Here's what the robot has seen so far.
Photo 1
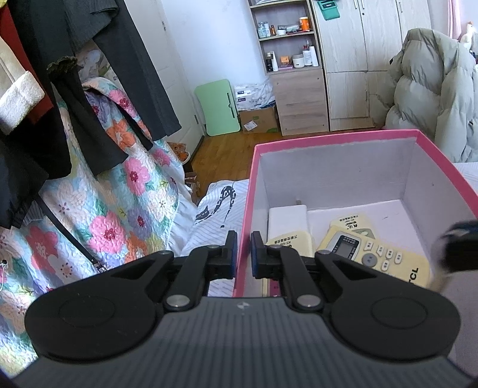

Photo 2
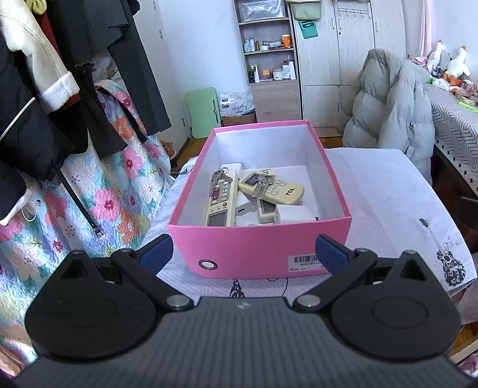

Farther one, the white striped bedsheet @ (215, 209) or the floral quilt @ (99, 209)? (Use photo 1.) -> The floral quilt
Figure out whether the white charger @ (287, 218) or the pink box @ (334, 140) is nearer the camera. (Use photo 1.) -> The pink box
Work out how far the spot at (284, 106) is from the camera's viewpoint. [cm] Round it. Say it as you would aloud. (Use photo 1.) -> One hundred eighty-six centimetres
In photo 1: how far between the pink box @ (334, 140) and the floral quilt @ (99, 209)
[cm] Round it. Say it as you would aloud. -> Seventy centimetres
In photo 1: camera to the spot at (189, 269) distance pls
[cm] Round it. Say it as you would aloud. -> Eight centimetres
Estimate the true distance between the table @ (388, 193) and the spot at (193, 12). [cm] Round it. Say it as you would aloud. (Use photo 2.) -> Two hundred forty-three centimetres
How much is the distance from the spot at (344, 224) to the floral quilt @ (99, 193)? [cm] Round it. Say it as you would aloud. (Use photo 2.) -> Ninety centimetres
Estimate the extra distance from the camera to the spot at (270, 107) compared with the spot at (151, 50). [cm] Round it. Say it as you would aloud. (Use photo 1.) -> Fifty centimetres
